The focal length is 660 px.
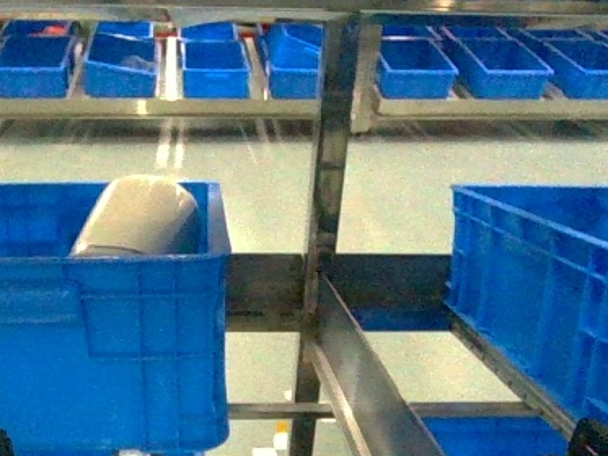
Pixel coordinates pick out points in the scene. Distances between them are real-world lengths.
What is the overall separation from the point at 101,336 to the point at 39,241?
1.460 ft

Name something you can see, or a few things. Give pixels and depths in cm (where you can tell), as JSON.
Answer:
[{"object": "pale roll", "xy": [139, 217]}, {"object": "blue crate", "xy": [25, 323], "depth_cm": 45.5}]

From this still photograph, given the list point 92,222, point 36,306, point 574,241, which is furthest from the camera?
point 92,222

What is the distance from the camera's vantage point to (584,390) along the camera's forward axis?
58.3 cm

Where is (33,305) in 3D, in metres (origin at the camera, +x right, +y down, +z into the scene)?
(-0.192, 0.055, 0.451)

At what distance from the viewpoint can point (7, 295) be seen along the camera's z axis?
1.462 feet

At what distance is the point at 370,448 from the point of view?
22.85 inches

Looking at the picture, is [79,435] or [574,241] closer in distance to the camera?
[79,435]

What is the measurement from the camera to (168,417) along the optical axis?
492 mm

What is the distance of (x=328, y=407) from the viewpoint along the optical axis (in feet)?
2.344

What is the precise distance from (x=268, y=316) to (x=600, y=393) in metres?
0.458

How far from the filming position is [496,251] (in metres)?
0.796

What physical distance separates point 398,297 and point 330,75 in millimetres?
312

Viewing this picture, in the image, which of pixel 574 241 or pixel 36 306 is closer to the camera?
pixel 36 306

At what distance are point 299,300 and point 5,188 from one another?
420 millimetres

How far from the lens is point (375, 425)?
0.576 m

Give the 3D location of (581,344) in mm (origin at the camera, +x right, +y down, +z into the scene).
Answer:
(235, 101, 583)

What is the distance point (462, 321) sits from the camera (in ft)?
2.909
